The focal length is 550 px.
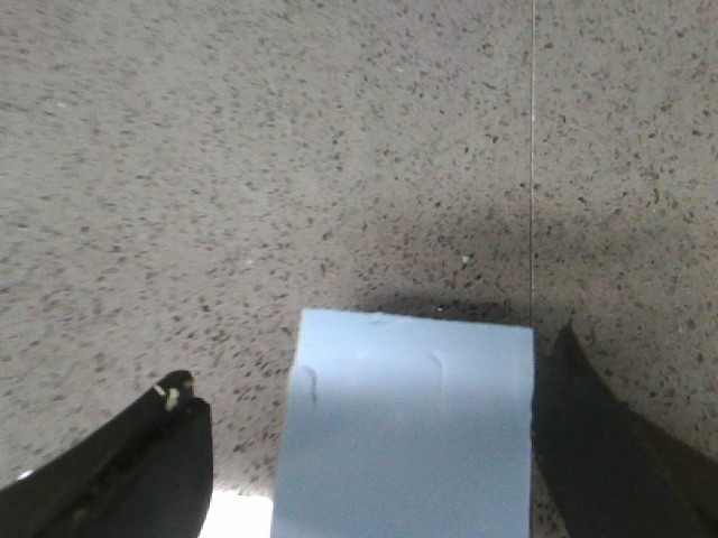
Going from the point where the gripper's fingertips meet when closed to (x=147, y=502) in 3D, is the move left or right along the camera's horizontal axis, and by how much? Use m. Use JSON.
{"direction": "left", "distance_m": 0.036}

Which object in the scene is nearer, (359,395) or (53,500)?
(53,500)

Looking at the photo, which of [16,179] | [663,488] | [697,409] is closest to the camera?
[663,488]

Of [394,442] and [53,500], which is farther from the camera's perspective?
[394,442]

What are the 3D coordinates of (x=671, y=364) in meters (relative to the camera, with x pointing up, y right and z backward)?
(-0.037, 0.107, -0.188)

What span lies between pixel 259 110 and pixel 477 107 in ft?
0.29

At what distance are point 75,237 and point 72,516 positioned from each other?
0.17m

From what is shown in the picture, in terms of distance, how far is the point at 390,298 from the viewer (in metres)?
0.20

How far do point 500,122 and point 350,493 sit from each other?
5.89 inches

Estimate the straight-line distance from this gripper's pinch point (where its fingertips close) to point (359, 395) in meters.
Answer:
0.02

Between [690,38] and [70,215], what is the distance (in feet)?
0.84

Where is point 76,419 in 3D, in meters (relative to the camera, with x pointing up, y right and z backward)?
(-0.059, -0.100, -0.200)

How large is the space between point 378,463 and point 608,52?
0.18 metres

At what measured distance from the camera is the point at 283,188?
0.714ft

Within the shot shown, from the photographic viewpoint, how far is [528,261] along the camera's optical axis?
201 millimetres

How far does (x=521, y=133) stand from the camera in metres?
0.21

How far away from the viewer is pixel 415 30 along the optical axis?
23.1 centimetres

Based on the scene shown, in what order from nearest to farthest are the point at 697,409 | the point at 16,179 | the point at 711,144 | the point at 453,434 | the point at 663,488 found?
the point at 663,488 → the point at 453,434 → the point at 697,409 → the point at 711,144 → the point at 16,179

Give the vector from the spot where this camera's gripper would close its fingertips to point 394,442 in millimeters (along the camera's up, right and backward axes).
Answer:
(-13, 6, -17)

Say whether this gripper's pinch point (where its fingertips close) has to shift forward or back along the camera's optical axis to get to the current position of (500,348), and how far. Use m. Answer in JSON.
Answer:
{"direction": "forward", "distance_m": 0.022}

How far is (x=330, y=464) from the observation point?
0.439 ft

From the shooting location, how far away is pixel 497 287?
200 millimetres

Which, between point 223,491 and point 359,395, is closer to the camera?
point 359,395

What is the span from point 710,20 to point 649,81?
38 mm

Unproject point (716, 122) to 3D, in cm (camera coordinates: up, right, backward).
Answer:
(5.0, 13.5, -20.9)

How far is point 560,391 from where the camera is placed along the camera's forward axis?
100 mm

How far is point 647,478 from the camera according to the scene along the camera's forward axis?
0.07 metres
